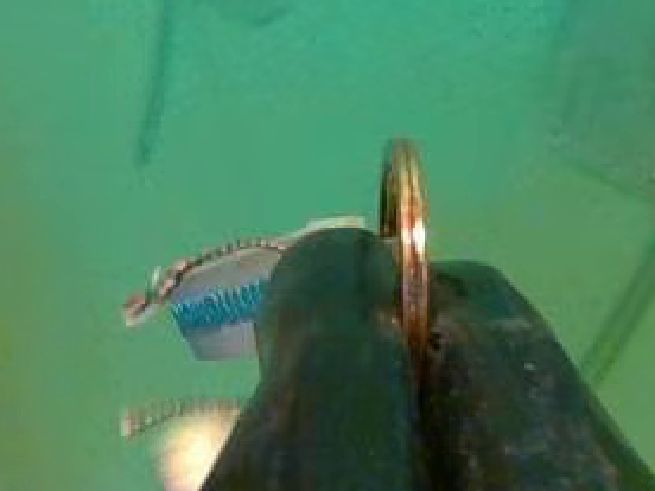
**How far is the point at [613, 323] from me, looking through this camera?**
From the lens, the point at [613, 323] is about 16.1 cm away.

**Tell me the distance from the viewpoint to the point at [46, 148].**
The distance from the camera to the point at [46, 148] comes out to 26.5 cm.

**how far apart the point at [20, 81] and the point at [221, 482]**
The straight-line distance between the point at [20, 81] and the point at [221, 482] is 21.9 cm.

